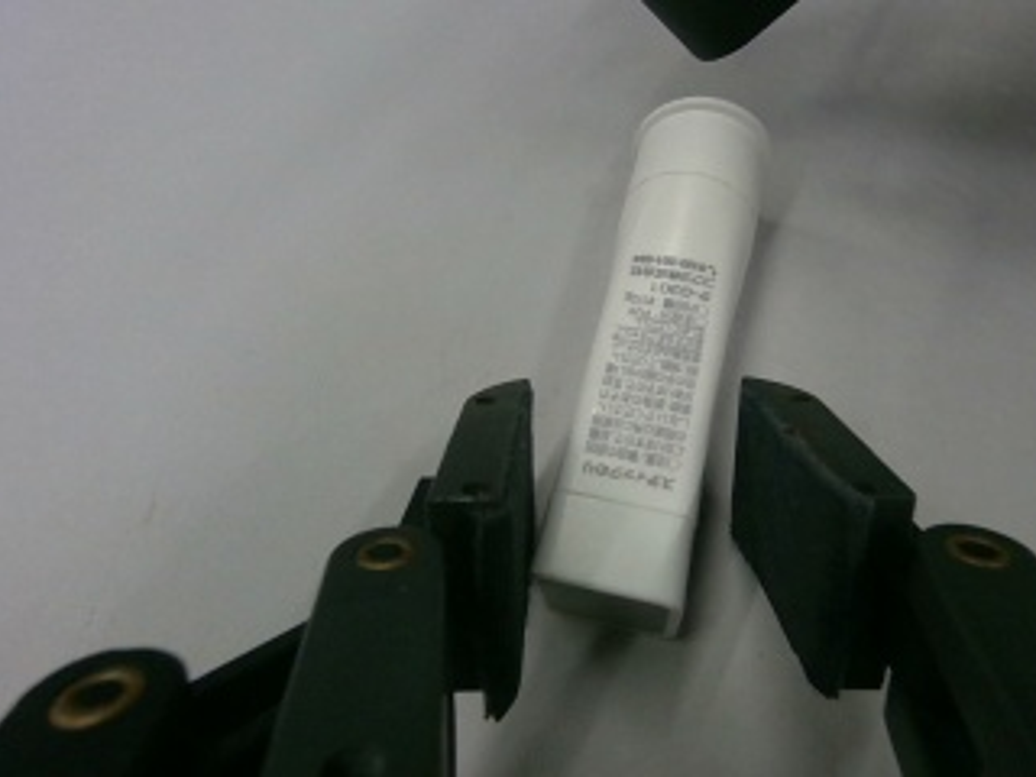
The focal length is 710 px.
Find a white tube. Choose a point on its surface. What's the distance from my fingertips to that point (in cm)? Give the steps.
Where the fingertips would meet: at (638, 435), depth: about 11.4 cm
White tube: at (610, 564), depth: about 9.3 cm
Ahead = object depth - fingertip depth = 9.3 - 11.4 = -2.1 cm
Right of the fingertips: about -0.5 cm
Down from the fingertips: about 1.6 cm
Total distance = sqrt(ahead^2 + right^2 + down^2) = sqrt((-2.1)^2 + (-0.5)^2 + 1.6^2) = 2.7 cm
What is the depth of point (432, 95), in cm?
17.6
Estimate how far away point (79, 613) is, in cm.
10.8
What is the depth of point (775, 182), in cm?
15.2
